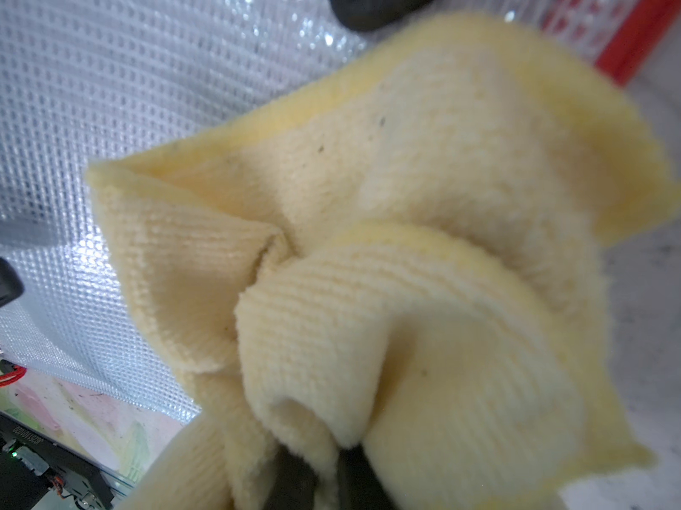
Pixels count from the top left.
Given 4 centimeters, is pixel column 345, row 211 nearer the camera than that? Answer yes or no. no
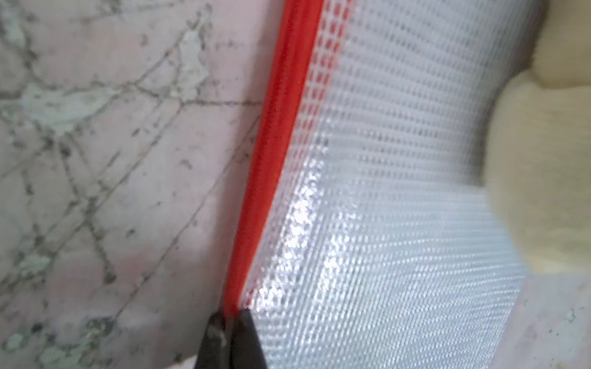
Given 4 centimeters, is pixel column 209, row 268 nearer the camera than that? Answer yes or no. no
